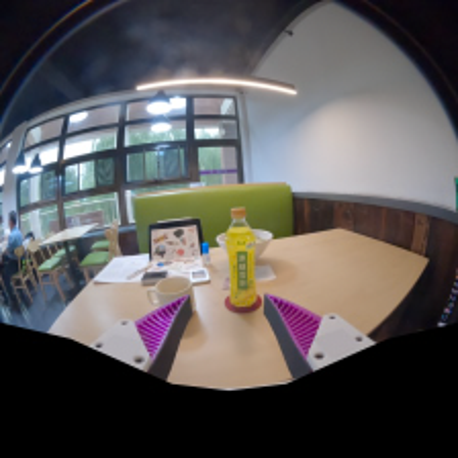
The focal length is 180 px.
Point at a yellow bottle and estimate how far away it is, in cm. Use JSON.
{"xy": [242, 260], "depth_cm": 38.1}
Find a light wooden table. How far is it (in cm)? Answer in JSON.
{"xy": [348, 277], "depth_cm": 46.7}
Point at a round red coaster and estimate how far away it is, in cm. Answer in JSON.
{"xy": [244, 309], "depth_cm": 39.5}
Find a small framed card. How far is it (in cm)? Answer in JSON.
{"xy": [176, 246], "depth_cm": 79.1}
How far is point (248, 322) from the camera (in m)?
0.355
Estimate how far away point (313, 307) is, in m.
0.363
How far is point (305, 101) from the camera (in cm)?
137.9
